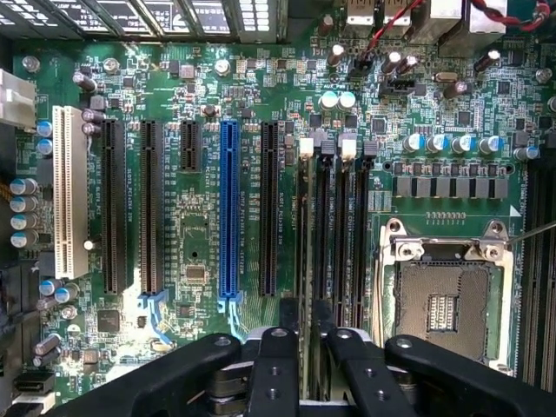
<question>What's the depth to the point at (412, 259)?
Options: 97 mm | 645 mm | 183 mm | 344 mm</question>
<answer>183 mm</answer>
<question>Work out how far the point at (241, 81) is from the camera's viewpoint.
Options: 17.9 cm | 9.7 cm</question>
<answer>17.9 cm</answer>
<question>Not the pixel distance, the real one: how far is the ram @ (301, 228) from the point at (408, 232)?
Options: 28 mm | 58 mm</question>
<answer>58 mm</answer>
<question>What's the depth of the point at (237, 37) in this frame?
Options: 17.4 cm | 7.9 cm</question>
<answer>17.4 cm</answer>
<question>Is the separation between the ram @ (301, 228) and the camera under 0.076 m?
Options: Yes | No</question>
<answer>No</answer>
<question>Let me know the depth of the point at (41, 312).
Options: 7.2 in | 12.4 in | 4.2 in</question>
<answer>7.2 in</answer>
